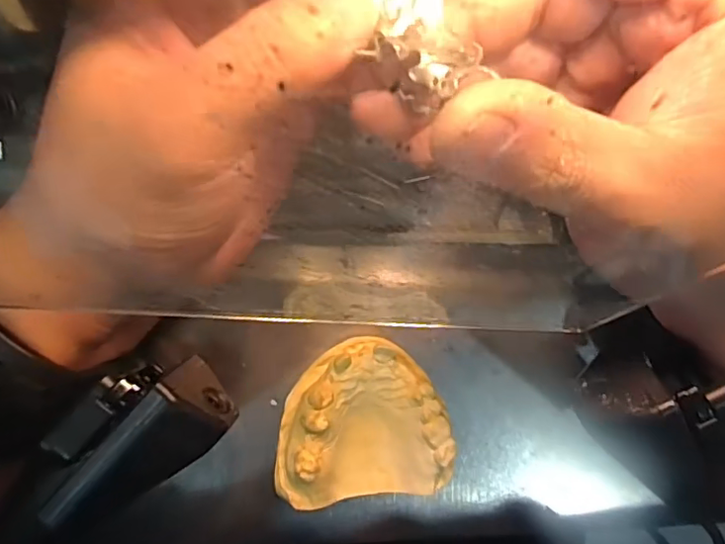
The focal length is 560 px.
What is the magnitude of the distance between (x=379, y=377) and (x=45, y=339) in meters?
0.115

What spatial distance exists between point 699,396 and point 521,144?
0.400 ft

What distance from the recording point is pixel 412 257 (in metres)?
0.252

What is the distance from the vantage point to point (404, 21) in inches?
5.32

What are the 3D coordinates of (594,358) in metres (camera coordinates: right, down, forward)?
(0.083, 0.031, 0.196)

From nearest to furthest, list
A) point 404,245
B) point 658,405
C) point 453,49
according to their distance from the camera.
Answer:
point 453,49 → point 658,405 → point 404,245

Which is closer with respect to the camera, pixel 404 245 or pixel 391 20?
pixel 391 20

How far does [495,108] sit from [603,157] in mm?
30

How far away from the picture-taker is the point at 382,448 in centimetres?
23.4

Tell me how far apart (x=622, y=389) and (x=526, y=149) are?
0.108 meters

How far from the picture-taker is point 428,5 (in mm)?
134

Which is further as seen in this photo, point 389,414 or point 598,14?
point 389,414

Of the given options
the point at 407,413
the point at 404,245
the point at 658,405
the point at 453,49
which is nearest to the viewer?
the point at 453,49

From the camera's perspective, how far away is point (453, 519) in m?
0.256

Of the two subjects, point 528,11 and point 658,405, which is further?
point 658,405

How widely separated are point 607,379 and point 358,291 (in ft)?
0.354

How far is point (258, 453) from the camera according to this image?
0.249 metres

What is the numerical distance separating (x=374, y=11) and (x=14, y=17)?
78 mm

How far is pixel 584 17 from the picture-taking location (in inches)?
5.57

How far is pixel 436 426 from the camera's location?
0.725 ft

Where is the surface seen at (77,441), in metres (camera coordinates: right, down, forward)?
(-0.095, 0.057, 0.192)

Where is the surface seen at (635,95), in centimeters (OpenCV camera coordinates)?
(6.7, -4.4, 13.5)

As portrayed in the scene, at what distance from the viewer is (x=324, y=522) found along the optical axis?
0.253 metres
